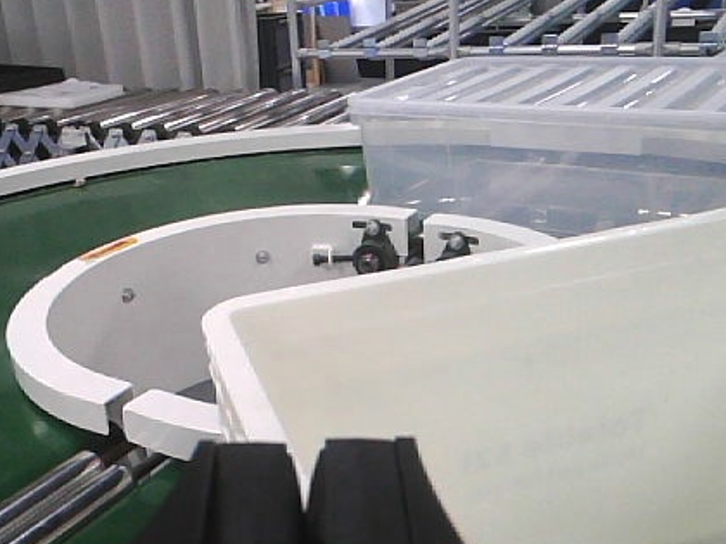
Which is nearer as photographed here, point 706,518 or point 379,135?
point 706,518

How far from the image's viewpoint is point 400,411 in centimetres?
45.5

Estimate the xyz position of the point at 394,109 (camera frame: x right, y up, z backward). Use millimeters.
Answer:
(44, 224, -1184)

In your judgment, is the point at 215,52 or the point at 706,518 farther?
the point at 215,52

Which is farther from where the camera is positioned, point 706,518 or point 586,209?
point 586,209

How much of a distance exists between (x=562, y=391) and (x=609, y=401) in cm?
3.3

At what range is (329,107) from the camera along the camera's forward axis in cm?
227.1

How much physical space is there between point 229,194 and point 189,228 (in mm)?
288

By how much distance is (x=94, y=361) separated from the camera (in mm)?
998

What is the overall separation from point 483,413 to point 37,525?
1.169 feet

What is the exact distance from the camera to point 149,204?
138.7 cm

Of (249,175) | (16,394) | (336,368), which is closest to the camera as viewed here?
(336,368)

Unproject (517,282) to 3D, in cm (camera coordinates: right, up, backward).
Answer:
(8.2, -0.6, -45.8)

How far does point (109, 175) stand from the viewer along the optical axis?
1587 mm

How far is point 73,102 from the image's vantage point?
250.2cm

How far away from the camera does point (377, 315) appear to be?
437 millimetres

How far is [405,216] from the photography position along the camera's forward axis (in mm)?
1136

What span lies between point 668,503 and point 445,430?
0.171 m

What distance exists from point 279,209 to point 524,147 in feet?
1.118

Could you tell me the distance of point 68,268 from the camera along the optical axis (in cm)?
101.3

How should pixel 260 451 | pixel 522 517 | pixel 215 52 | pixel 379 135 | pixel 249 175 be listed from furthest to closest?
pixel 215 52
pixel 249 175
pixel 379 135
pixel 522 517
pixel 260 451

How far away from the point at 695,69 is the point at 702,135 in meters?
0.300

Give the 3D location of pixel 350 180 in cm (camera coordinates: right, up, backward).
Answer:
(-2.2, 15.6, -145.0)
